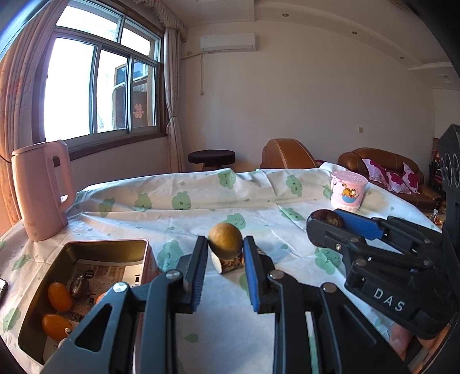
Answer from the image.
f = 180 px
(1) How wide does the hand have to open to take the small round brown fruit at x=224, y=236?
A: 2.2 inches
B: 1.0 inches
C: 4.8 inches
D: 10.5 inches
Solution: B: 1.0 inches
(2) Depth-wise, which is further back, the small round brown fruit at x=224, y=236 or the pink cartoon mug at x=347, y=185?
A: the small round brown fruit
B: the pink cartoon mug
Solution: B: the pink cartoon mug
(3) What's the distance between the pink cartoon mug at x=347, y=185 and the small round brown fruit at x=224, y=236?
A: 14.4 inches
B: 22.5 inches
Solution: A: 14.4 inches
